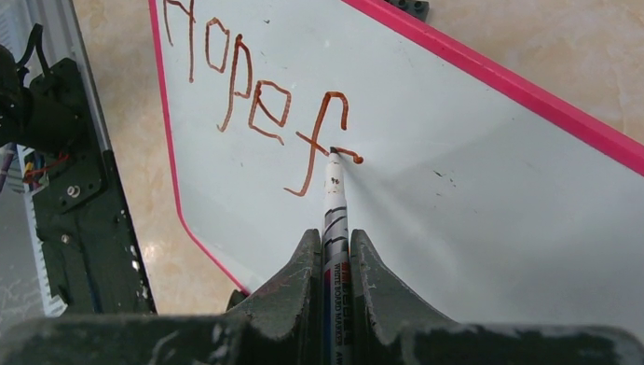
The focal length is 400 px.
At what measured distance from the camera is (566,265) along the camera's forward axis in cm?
13.2

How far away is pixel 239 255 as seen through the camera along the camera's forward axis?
1.073 feet

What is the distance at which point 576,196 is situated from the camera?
11.9 centimetres

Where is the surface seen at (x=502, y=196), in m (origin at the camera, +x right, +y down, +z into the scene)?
(0.064, 0.005, 0.138)

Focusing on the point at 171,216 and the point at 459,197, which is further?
the point at 171,216

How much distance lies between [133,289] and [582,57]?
1.587 ft

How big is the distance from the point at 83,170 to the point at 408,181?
0.444 m

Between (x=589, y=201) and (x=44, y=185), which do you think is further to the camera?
(x=44, y=185)

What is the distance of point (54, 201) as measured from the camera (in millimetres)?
490

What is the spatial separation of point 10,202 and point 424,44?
0.575 meters

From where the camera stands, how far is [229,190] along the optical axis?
0.285 meters

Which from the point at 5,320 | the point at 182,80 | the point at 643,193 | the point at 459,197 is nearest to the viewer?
the point at 643,193

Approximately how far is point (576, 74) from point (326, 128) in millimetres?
263

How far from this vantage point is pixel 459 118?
0.447 ft

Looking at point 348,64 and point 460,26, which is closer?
point 348,64

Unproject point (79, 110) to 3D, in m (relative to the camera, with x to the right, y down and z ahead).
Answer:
(-0.292, -0.087, 0.508)

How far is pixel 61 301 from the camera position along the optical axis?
0.457m

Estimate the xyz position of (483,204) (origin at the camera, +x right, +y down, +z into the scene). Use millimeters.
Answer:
(60, 8, 145)

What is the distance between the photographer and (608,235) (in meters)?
0.118

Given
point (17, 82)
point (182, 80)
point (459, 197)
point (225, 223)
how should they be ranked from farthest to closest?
point (17, 82) → point (225, 223) → point (182, 80) → point (459, 197)

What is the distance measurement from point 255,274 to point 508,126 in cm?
24.5

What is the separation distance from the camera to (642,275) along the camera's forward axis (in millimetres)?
116

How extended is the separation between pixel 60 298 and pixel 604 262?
0.515 meters
